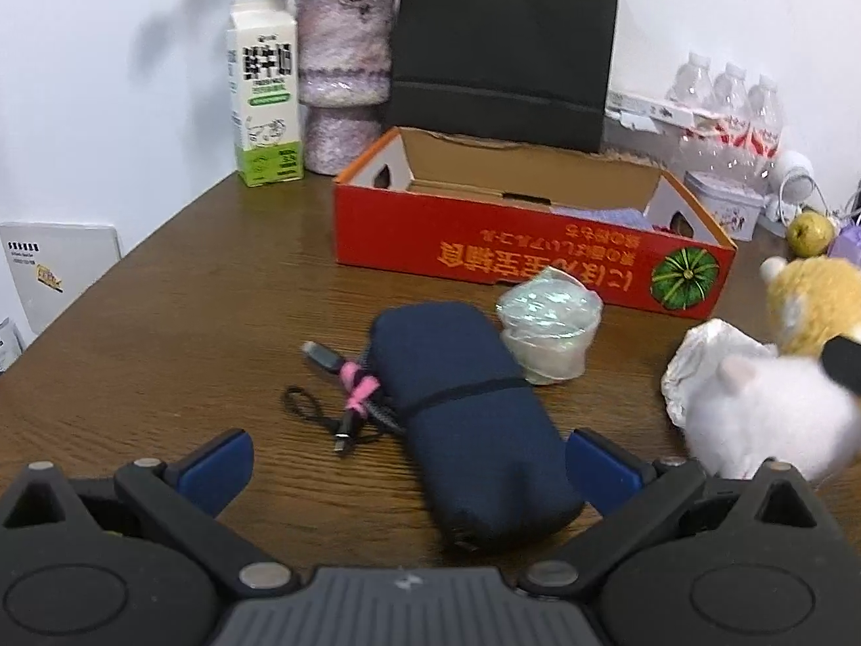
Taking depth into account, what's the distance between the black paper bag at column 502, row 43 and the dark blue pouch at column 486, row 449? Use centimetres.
47.1cm
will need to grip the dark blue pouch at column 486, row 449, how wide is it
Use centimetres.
6.7cm
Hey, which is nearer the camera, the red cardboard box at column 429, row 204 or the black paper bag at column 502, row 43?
the red cardboard box
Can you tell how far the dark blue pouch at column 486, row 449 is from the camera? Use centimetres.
20.5cm
